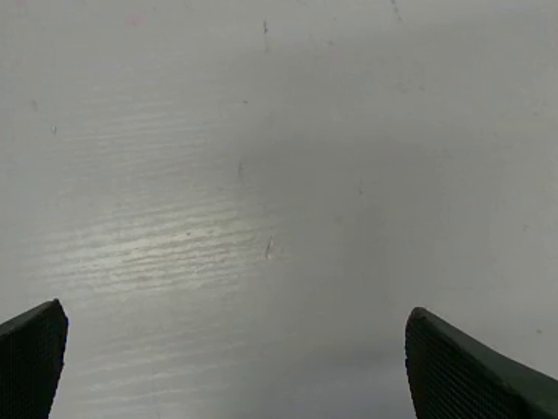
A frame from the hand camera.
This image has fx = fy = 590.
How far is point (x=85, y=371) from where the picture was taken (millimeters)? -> 259 millimeters
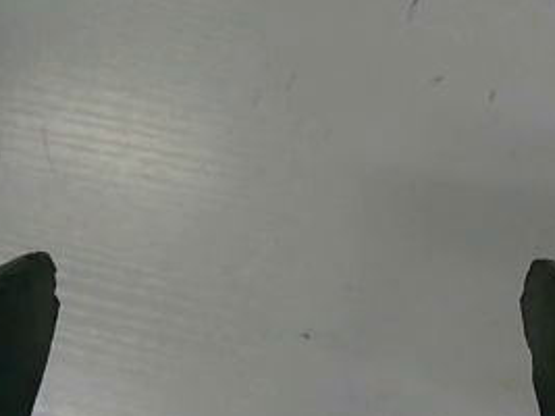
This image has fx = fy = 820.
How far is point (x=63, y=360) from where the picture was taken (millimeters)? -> 287 millimeters
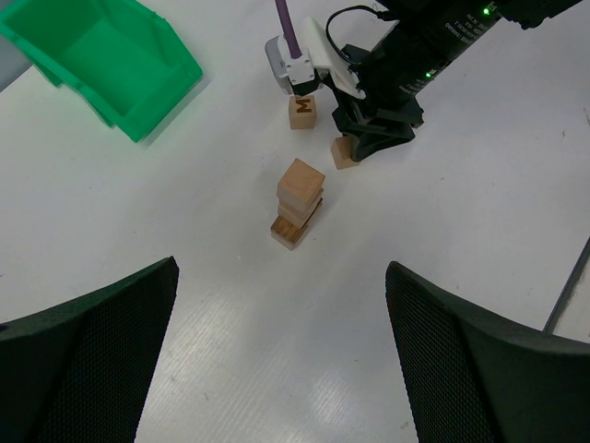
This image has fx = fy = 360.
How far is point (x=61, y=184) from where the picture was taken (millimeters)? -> 417 millimeters
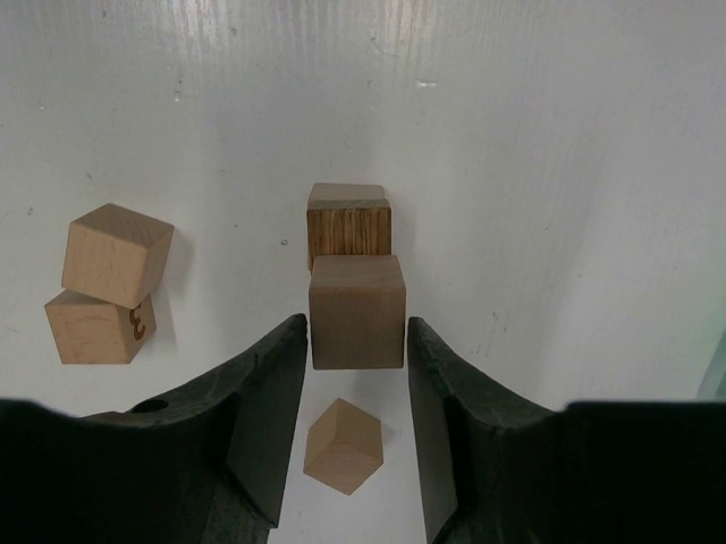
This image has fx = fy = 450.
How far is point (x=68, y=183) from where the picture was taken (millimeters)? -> 190 millimeters
